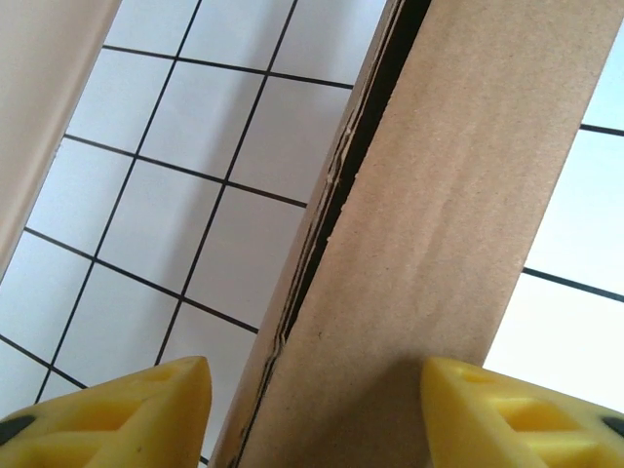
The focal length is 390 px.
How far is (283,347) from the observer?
0.329 ft

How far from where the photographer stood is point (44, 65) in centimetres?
37.7

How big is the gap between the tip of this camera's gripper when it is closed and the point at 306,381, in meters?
0.005

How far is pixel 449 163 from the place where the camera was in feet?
0.332

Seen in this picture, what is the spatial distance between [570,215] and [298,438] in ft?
0.738

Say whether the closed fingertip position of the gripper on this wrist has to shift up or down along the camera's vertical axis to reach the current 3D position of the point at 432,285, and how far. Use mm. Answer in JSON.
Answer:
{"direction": "up", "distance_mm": 22}

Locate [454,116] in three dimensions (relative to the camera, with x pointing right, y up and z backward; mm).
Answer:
(39, 32, -103)

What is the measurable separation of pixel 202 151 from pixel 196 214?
0.183ft

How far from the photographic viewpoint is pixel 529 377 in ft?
0.743

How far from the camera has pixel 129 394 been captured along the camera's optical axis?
7.2 centimetres

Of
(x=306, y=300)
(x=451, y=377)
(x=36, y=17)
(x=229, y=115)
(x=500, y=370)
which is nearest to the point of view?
(x=451, y=377)

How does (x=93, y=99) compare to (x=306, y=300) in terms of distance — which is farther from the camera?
(x=93, y=99)

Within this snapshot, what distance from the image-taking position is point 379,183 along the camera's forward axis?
0.103m

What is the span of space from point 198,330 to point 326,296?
225 mm

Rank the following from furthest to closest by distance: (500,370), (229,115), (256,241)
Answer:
1. (229,115)
2. (256,241)
3. (500,370)

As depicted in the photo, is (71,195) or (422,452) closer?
(422,452)

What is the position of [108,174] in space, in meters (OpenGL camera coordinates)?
(-0.187, 0.058, -0.356)

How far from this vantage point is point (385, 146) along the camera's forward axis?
0.340ft

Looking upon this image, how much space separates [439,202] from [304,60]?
0.258 m

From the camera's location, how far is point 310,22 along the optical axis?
0.322 meters

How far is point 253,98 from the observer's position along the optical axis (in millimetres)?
324

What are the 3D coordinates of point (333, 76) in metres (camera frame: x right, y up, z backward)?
(0.019, 0.127, -0.305)

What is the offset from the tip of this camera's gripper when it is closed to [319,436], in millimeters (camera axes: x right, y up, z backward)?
(1, -16, -2)

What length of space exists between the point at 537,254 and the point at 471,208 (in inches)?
6.88

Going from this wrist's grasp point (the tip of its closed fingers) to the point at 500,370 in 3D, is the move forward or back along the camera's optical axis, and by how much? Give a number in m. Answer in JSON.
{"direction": "forward", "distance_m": 0.138}

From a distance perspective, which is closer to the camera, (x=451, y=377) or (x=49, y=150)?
(x=451, y=377)

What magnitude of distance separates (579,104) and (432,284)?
2.28 inches
